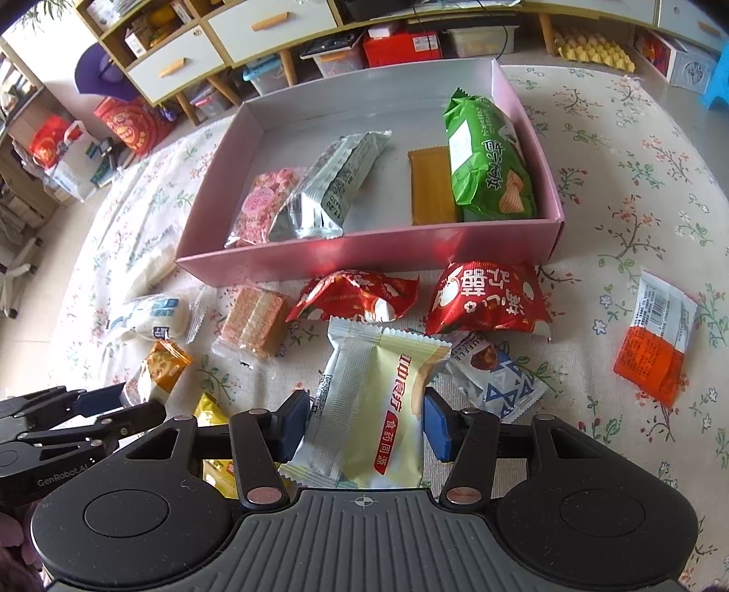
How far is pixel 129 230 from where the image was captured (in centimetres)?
33.6

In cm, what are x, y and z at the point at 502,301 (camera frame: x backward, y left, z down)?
(-15.9, -6.7, -0.6)

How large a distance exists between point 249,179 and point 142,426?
0.758 ft

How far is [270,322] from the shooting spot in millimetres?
200

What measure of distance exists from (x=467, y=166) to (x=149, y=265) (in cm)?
27.4

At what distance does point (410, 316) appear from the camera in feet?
0.655

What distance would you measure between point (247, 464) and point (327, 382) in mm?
68

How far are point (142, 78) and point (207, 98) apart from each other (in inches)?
10.95

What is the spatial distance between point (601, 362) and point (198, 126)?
141.4 cm

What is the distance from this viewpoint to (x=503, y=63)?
0.747 meters

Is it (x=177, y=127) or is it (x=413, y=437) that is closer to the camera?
(x=413, y=437)

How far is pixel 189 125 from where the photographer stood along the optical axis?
1085 mm

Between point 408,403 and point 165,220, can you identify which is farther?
point 165,220

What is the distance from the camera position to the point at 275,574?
0.123 ft

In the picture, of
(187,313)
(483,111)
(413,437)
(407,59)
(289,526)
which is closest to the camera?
(289,526)

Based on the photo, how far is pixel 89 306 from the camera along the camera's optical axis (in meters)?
0.304

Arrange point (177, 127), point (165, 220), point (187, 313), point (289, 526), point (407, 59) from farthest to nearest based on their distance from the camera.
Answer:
1. point (177, 127)
2. point (407, 59)
3. point (165, 220)
4. point (187, 313)
5. point (289, 526)

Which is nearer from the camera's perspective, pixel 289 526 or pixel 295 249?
pixel 289 526

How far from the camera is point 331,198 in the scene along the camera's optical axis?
18.6cm

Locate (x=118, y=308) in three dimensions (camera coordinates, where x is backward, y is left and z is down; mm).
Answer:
(-266, 239, -6)

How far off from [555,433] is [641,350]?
0.128 m

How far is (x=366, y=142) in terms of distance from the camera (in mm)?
230

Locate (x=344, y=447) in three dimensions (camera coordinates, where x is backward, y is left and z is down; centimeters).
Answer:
(-12.1, 0.8, 5.0)
